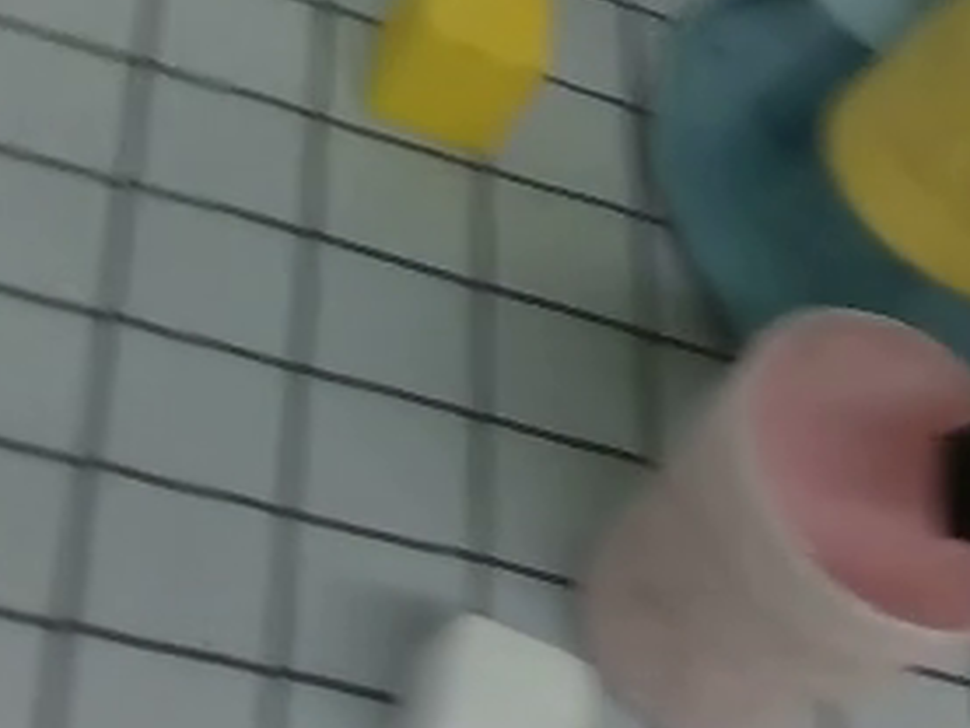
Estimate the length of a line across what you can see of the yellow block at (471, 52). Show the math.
Actual size: about 4.6 cm
Opposite edges: (391, 19), (539, 81)
Apparent size = sqrt((539 - 391)^2 + (81 - 19)^2) = 160 px
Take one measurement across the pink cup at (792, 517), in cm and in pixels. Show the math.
Actual size: about 8.1 cm
Opposite edges: (747, 353), (841, 693)
Apparent size = sqrt((841 - 747)^2 + (693 - 353)^2) = 353 px
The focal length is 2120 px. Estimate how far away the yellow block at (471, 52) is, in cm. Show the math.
Distance from the camera = focal length * actual size / apparent size = 2120 * 4.6 / 160 = 61.0 cm
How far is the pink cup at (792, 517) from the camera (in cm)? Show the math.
Distance from the camera = focal length * actual size / apparent size = 2120 * 8.1 / 353 = 48.6 cm
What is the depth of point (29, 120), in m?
0.564
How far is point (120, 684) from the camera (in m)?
0.481
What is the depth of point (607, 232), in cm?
63.4
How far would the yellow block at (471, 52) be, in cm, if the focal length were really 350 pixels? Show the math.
Distance from the camera = focal length * actual size / apparent size = 350 * 4.6 / 160 = 10.1 cm
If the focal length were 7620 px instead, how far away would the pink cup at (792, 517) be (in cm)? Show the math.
Distance from the camera = focal length * actual size / apparent size = 7620 * 8.1 / 353 = 174.8 cm
